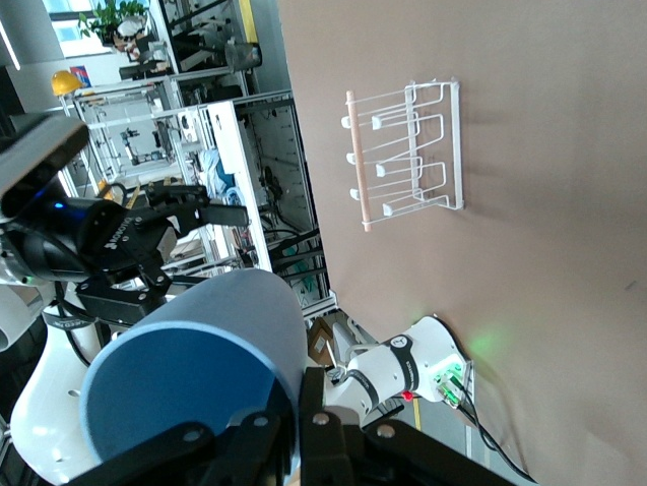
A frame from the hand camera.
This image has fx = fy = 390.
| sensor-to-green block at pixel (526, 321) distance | Not in frame |
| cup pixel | (191, 376) |
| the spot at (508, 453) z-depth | 86.4 cm |
